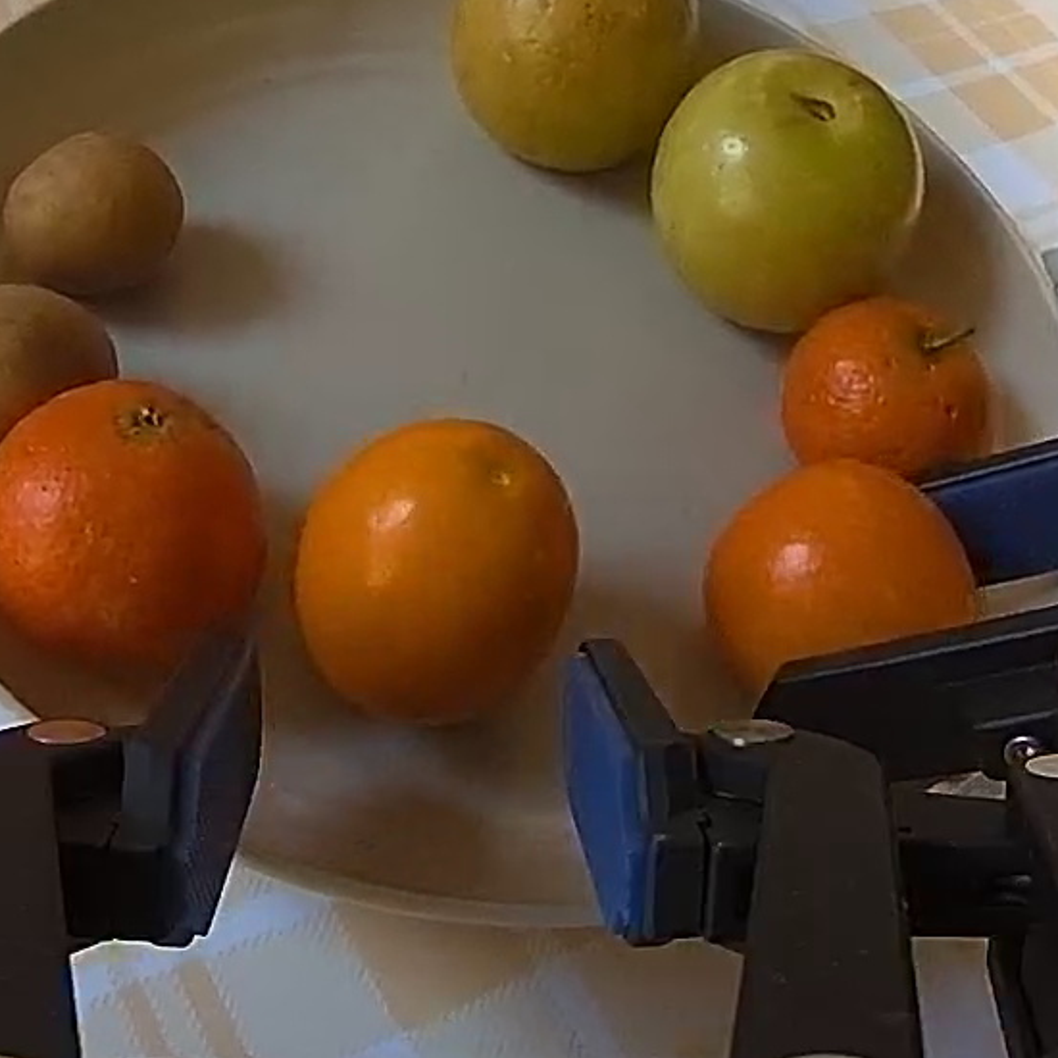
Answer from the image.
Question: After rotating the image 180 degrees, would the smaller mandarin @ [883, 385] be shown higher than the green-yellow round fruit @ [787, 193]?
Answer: Yes.

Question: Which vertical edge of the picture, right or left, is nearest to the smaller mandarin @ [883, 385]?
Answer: Right.

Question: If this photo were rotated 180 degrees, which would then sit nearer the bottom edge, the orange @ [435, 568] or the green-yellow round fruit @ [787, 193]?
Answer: The green-yellow round fruit.

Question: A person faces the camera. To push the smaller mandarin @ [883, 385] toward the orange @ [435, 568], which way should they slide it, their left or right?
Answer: Right.

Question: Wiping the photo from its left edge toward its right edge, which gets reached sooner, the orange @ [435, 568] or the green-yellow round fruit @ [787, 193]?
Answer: The orange.

